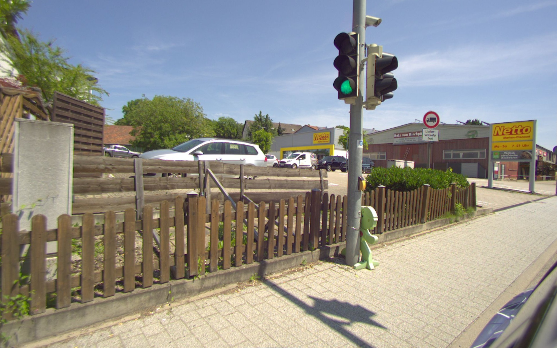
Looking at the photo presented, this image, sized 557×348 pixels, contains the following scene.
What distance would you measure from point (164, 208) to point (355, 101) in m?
3.62

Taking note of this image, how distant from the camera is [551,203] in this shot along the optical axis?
520 inches

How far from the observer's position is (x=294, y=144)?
184 ft

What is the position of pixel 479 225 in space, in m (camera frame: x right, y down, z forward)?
(5.17, 1.32, 7.25)

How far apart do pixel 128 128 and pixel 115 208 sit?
84.1 m

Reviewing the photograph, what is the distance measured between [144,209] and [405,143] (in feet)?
155

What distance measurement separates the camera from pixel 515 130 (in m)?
19.9

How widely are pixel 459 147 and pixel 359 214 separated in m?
40.6

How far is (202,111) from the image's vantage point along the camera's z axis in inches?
2857

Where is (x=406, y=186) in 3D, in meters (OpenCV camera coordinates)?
(3.49, 0.40, 7.62)

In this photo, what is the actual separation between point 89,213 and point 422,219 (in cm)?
632

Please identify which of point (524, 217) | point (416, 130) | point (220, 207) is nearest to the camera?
point (220, 207)

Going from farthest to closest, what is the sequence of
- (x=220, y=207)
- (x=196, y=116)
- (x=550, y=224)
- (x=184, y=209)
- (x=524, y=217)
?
(x=196, y=116)
(x=524, y=217)
(x=550, y=224)
(x=220, y=207)
(x=184, y=209)

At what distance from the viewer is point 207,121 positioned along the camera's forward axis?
75457 mm

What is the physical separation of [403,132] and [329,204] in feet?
152

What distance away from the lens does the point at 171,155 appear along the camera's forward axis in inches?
336

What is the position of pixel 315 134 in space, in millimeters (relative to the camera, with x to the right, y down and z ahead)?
(7264, -6163, 51427)

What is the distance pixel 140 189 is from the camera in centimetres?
448

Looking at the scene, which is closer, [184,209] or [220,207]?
[184,209]

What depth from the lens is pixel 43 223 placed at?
376 cm

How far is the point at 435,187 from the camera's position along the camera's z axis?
722 cm

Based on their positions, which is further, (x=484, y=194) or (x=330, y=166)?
(x=330, y=166)

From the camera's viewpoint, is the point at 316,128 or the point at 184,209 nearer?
the point at 184,209
